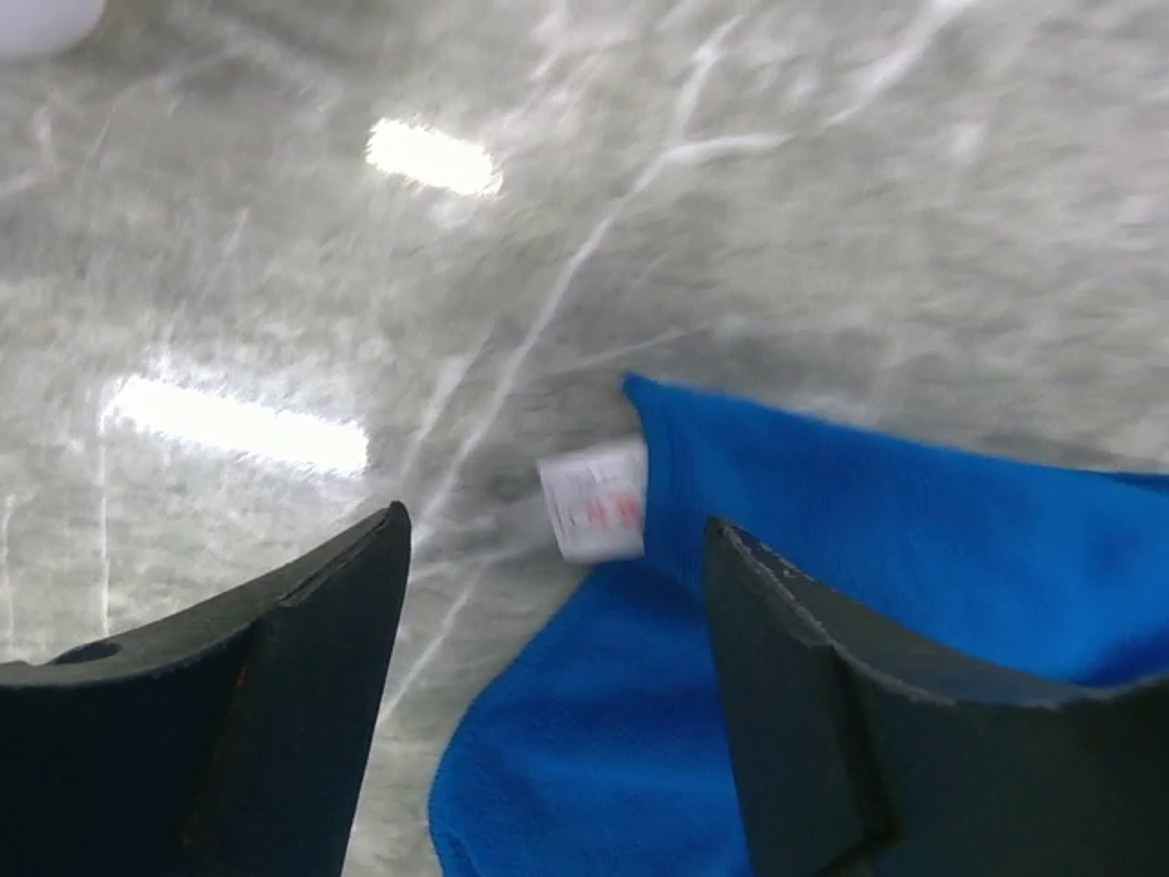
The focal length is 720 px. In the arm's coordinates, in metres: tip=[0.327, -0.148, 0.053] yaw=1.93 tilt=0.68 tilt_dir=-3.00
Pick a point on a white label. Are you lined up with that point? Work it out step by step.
White label: pixel (594, 488)
Spot straight below the gripper: (535, 476)
Error right in the picture ≈ 0.016 m
Error up in the picture ≈ -0.004 m
Picture right, in the arm's axes = (cos(yaw), sin(yaw)) = (cos(1.93), sin(1.93)) = (-0.352, 0.936)
Picture up, in the arm's axes = (-sin(yaw), cos(yaw)) = (-0.936, -0.352)
Move = error right × picture right + error up × picture up = 0.016 × (-0.352, 0.936) + (-0.004) × (-0.936, -0.352) = (-0.002, 0.016) m
New position = tip + move = (0.327, -0.148) + (-0.002, 0.016) = (0.325, -0.132) m
Distance to move = √((-0.002)² + 0.016²) = 0.016 m
Lined up (within 0.02 m)? 0.016 < 0.02, so yes
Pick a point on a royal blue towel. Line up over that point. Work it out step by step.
Royal blue towel: pixel (587, 766)
Spot straight below the gripper: (535, 476)
Error right in the picture ≈ 0.014 m
Error up in the picture ≈ -0.090 m
Picture right, in the arm's axes = (cos(yaw), sin(yaw)) = (cos(1.93), sin(1.93)) = (-0.352, 0.936)
Picture up, in the arm's axes = (-sin(yaw), cos(yaw)) = (-0.936, -0.352)
Move = error right × picture right + error up × picture up = 0.014 × (-0.352, 0.936) + (-0.090) × (-0.936, -0.352) = (0.079, 0.045) m
New position = tip + move = (0.327, -0.148) + (0.079, 0.045) = (0.406, -0.103) m
Distance to move = √(0.079² + 0.045²) = 0.091 m
Lined up to begin with (within 0.02 m)? 0.091 ≥ 0.02, so no
